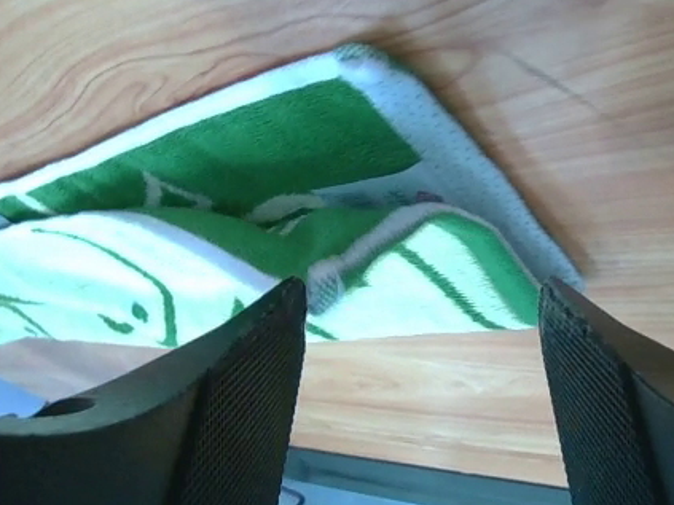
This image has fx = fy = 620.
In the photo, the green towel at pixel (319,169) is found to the left of the gripper.
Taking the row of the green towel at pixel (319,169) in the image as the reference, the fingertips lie below it.
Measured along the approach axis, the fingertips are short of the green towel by 5 cm.
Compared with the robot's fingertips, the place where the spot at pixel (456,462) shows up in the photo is lower.
